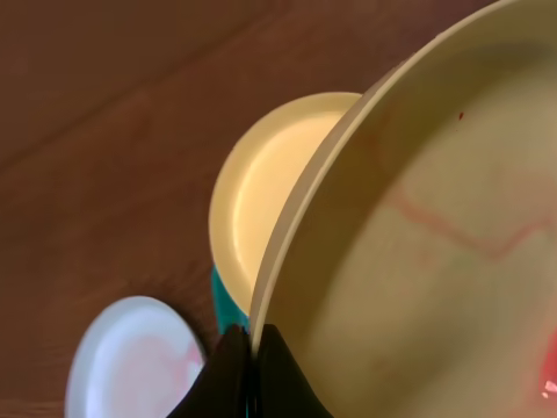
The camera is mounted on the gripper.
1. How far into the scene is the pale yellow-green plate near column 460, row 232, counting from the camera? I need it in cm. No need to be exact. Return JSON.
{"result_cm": 12}
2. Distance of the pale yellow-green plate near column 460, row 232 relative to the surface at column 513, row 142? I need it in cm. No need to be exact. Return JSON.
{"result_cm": 3}
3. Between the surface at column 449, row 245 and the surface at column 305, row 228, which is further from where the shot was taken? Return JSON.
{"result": "surface at column 449, row 245"}
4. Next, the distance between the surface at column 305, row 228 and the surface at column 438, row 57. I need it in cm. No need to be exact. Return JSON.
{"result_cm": 5}
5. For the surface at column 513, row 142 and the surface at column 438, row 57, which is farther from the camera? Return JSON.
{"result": "surface at column 513, row 142"}
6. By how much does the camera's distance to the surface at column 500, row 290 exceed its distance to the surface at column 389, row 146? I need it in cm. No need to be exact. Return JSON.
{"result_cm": 3}
